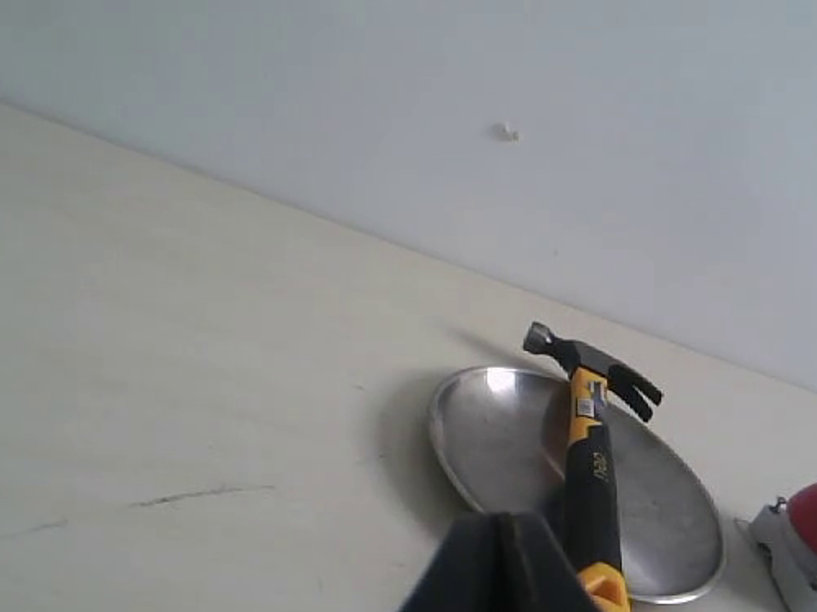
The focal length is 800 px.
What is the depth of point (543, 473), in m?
0.49
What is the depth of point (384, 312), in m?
0.58
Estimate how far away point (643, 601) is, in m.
0.42
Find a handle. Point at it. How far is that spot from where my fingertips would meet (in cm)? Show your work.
Where the fingertips would meet: at (505, 572), depth ~ 12.0 cm
Handle: at (589, 532), depth ~ 39.6 cm
Forward = object depth - fingertip depth = 39.6 - 12.0 = 27.6 cm
Right of the fingertips ~ 4.5 cm
Down from the fingertips ~ 5.4 cm
Total distance = sqrt(forward**2 + right**2 + down**2) = sqrt(27.6**2 + 4.5**2 + 5.4**2) = 28.5 cm
